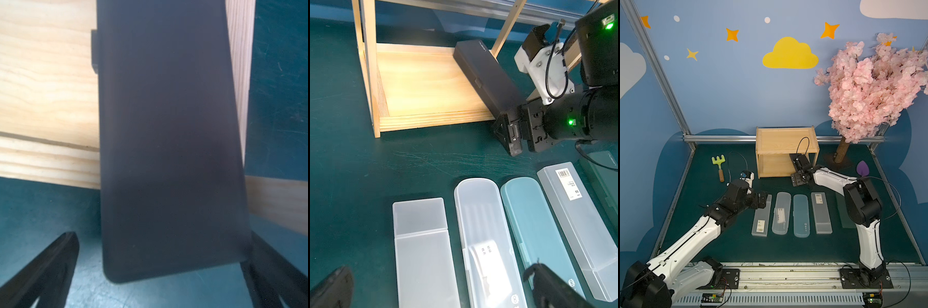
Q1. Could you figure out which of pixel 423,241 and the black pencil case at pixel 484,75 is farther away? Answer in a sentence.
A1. The black pencil case at pixel 484,75 is more distant.

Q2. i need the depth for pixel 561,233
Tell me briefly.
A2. Estimated at 13.2 inches.

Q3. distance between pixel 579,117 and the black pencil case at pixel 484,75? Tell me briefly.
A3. ~7.5 inches

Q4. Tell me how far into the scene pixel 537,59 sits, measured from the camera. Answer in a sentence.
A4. Pixel 537,59 sits about 10.2 inches away.

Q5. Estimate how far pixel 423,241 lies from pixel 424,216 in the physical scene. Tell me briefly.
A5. Looks like 1.1 inches.

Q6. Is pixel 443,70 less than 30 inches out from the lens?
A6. Yes.

